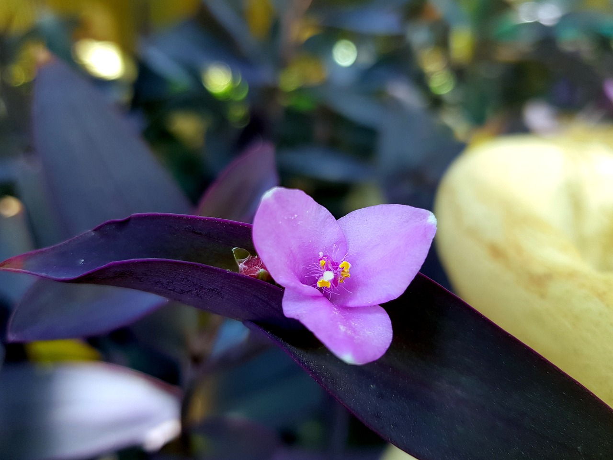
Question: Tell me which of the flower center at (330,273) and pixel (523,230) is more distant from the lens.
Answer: Pixel (523,230).

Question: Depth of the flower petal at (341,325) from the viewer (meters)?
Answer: Approximately 0.071 m.

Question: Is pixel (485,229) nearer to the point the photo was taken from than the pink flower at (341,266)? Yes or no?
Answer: No.

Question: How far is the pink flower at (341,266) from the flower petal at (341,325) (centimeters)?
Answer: Approximately 1.0 cm.

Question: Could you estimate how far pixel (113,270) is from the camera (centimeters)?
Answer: Approximately 7.3 cm.

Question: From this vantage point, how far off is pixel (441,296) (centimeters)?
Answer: Approximately 8.2 cm.

